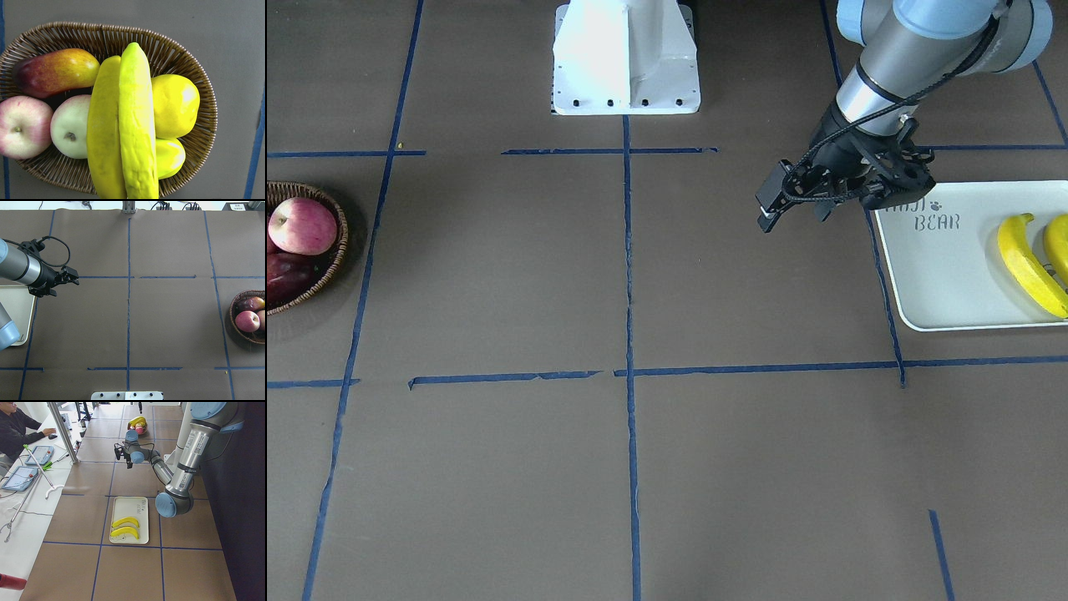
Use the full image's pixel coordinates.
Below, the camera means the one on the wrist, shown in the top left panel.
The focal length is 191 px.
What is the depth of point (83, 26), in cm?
23.7
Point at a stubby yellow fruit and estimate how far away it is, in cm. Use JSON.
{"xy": [175, 105], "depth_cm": 20.2}
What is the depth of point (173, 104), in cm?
20.2
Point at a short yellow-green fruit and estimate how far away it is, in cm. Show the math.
Location: (170, 158)
Edges: (170, 140), (171, 176)
Size in the image = √((171 − 170)² + (176 − 140)²) = 36 px
Actual size ≈ 4.6 cm
Depth = focal length × actual size / size in the image = 191 × 4.6 / 36 = 24.4 cm
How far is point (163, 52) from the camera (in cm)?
24.3
